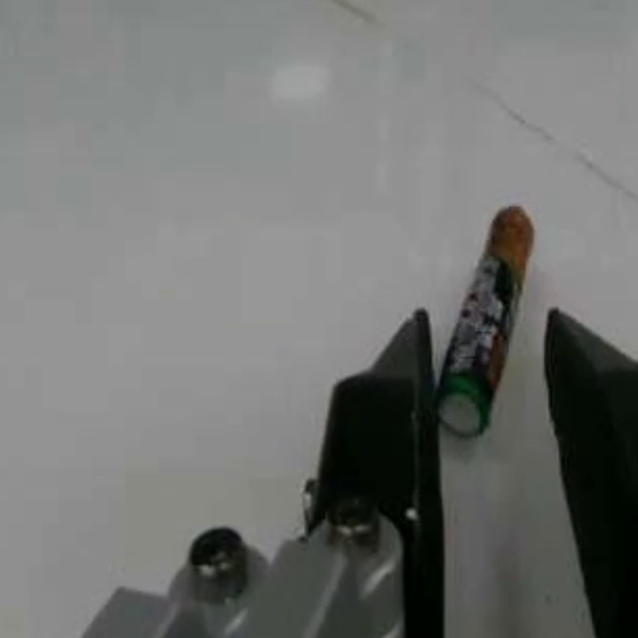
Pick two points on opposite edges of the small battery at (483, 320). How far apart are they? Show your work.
Physical size ≈ 1.0 cm
Endpoints: (458, 313), (511, 328)
Size in the image = √((511 - 458)² + (328 - 313)²) = 55 px
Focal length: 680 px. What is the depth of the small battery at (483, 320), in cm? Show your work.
Depth = focal length · physical size / size in the image = 680 · 1.0 / 55 = 12.4 cm
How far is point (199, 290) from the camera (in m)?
0.140
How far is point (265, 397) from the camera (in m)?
0.123
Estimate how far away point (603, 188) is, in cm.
15.7
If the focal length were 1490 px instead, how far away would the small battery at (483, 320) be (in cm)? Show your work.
Depth = focal length · physical size / size in the image = 1490 · 1.0 / 55 = 27.1 cm
